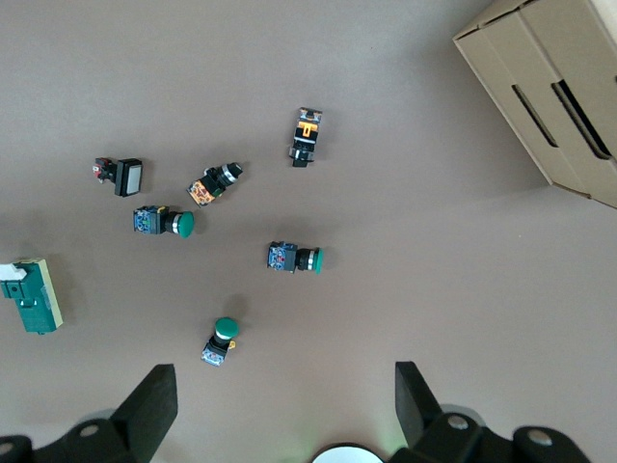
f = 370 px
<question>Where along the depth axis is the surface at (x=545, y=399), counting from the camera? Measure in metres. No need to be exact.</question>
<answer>0.63 m from the camera.</answer>
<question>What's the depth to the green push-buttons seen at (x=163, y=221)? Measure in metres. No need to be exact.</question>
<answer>Depth: 0.53 m.</answer>
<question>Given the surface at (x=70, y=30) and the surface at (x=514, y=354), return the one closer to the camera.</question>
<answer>The nearer one is the surface at (x=70, y=30).</answer>
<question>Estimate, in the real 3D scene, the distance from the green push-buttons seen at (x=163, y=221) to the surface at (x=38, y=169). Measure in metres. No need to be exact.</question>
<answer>I'd say 0.20 m.</answer>
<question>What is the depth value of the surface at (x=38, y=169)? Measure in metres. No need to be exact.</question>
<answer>The camera is 0.54 m from the surface at (x=38, y=169).</answer>
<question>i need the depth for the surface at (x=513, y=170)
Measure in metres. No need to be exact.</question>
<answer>Approximately 0.51 m.</answer>
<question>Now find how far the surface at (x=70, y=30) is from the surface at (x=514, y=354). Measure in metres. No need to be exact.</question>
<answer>Somewhere around 0.80 m.</answer>
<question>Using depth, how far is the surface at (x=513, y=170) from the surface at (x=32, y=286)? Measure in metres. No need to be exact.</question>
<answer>My estimate is 0.73 m.</answer>
